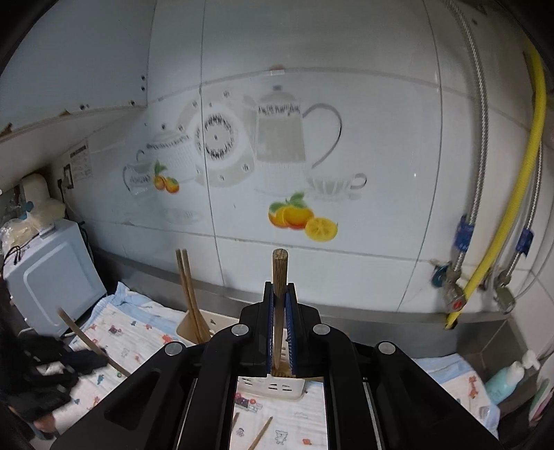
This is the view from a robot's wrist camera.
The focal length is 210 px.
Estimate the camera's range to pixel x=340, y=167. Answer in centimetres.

25.0 centimetres

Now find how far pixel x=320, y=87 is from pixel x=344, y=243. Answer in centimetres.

21.4 centimetres

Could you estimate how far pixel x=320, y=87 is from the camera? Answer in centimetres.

21.0 centimetres

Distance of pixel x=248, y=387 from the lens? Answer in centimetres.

28.2 centimetres

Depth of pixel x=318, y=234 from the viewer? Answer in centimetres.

30.1 centimetres

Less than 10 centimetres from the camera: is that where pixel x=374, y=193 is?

nope

